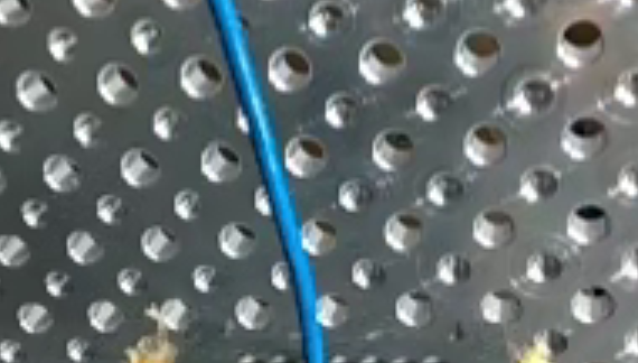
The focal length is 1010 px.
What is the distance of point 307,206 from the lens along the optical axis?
23.0 cm

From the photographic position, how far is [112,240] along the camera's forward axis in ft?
0.806

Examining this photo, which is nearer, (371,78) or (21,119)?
(371,78)

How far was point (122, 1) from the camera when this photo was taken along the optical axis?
21.9 cm

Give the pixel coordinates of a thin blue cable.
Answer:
(256, 109)

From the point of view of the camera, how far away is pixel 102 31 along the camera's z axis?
8.80 inches

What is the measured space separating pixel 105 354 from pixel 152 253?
35 mm

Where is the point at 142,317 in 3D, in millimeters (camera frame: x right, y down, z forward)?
(-45, 34, 254)

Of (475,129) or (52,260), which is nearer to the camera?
(475,129)

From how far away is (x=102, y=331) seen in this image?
25.8 cm

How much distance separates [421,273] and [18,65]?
0.337ft

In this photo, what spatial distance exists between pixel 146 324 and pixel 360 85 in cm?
8.6

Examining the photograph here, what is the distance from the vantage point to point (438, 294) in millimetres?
232

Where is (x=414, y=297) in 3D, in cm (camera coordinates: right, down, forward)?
(2.3, 2.7, 23.7)

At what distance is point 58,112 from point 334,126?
6.4cm

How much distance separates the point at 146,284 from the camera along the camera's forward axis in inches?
9.89

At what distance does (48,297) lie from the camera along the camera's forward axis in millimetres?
257
